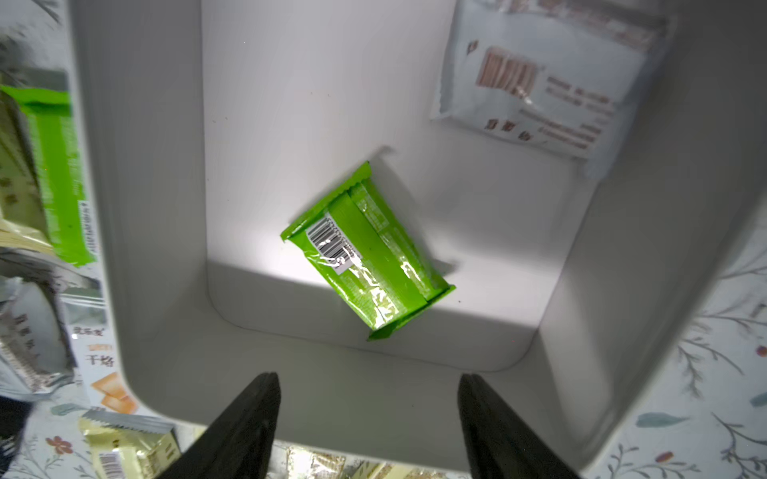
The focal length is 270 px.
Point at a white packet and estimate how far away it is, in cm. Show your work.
Pixel: (547, 79)
Endpoints: (452, 20), (646, 97)
Size in the image = sqrt((646 - 452)^2 + (97 - 20)^2) = 209 px
Real size ≈ 7.9 cm
Depth = focal length * real size / size in the image = 270 * 7.9 / 209 = 10.2 cm
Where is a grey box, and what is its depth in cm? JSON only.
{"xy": [158, 208], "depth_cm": 10.7}
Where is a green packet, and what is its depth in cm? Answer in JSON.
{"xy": [368, 252], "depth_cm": 12.6}
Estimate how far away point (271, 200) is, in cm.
13.4
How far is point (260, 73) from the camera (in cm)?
11.7
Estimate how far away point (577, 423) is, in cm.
11.3
